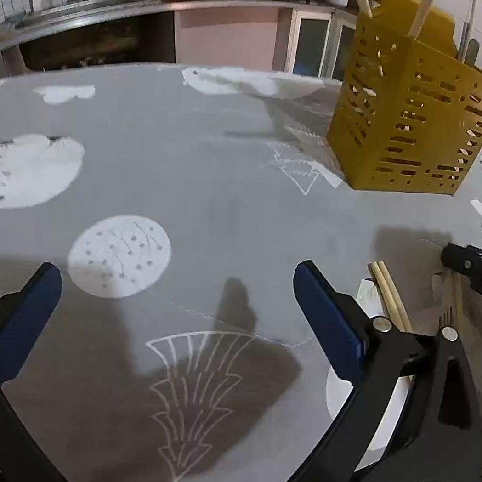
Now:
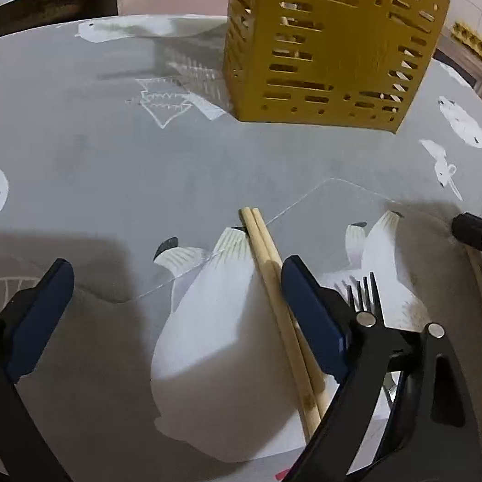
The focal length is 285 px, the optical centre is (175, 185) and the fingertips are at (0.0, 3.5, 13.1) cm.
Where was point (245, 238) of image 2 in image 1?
[374, 287]
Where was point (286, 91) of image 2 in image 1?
[391, 166]
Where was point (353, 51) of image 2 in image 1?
[439, 136]
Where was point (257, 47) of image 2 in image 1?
[379, 133]
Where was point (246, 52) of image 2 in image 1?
[369, 135]
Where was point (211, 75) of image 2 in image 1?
[320, 142]
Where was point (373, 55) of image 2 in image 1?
[451, 138]
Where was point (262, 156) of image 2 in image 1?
[373, 220]
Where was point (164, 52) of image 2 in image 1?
[277, 114]
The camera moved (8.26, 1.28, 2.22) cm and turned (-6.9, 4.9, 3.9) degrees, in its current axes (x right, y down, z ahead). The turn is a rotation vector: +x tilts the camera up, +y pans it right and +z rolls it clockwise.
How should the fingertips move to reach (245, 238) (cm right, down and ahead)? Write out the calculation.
Same point in image 1: (374, 287)
Lens distortion: too large to triangulate
Depth by eye ~ 13.1 cm
Right of the camera = (x - centre x) * depth / focal length = (245 - 175) * 13.1 / 285 = 3.2 cm
Down from the camera = (y - centre y) * depth / focal length = (238 - 185) * 13.1 / 285 = 2.4 cm
Offset = (right, down, depth) - fingertips = (3.2, 2.4, 13.1) - (0.0, 3.5, 13.1) = (3.2, -1.1, 0.0) cm
If I closed now, would that point be between the fingertips? maybe
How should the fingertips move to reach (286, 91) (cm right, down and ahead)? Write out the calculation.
Same point in image 1: (391, 166)
Lens distortion: too large to triangulate
Depth by eye ~ 16.8 cm
Right of the camera ~ 7.2 cm
Down from the camera ~ -6.1 cm
Offset = (right, down, depth) - fingertips = (7.2, -6.1, 16.8) - (0.0, 3.5, 13.1) = (7.2, -9.6, 3.7) cm
If I closed now, would that point be between the fingertips? no
